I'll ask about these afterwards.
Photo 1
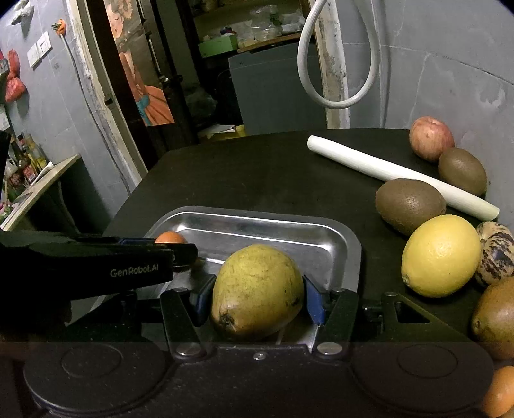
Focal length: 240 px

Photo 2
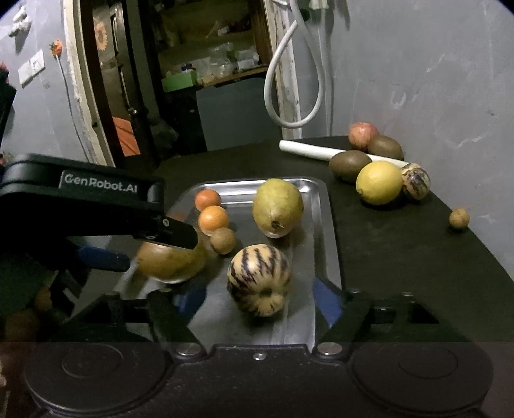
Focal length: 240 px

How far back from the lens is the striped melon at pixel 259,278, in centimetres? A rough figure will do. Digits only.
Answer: 14
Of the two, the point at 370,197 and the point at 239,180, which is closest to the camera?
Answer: point at 370,197
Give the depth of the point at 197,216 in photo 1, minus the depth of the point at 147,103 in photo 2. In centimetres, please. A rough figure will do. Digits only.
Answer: -135
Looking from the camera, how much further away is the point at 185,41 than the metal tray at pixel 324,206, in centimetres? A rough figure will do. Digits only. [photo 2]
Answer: 121
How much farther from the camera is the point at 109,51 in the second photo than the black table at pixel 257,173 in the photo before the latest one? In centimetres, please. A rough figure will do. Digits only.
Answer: 73
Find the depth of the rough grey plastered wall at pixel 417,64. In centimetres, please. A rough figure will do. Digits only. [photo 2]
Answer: 24
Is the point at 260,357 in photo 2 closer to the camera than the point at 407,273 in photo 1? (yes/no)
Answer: Yes.
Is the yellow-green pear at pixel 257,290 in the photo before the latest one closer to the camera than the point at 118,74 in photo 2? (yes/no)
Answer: Yes.
